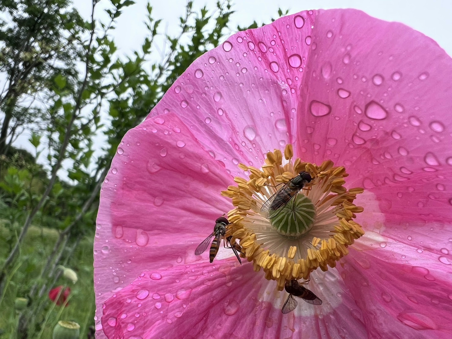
depth to the green seed pod seen at column 295, row 217: 13.9 cm
the green seed pod seen at column 295, row 217 breadth: 1.1 cm
grip width for the yellow stamen ring: 3.2 cm
breadth of the dark hoverfly seen at column 285, row 195: 0.4 cm
closer one (the large water droplet seen at column 416, row 321, the yellow stamen ring): the large water droplet
the dark hoverfly seen at column 285, row 195 depth estimate: 13.1 cm
true length of the dark hoverfly seen at column 285, row 195: 1.4 cm
measured distance the dark hoverfly seen at column 285, row 195 to the green seed pod seen at column 295, row 217: 1.0 cm
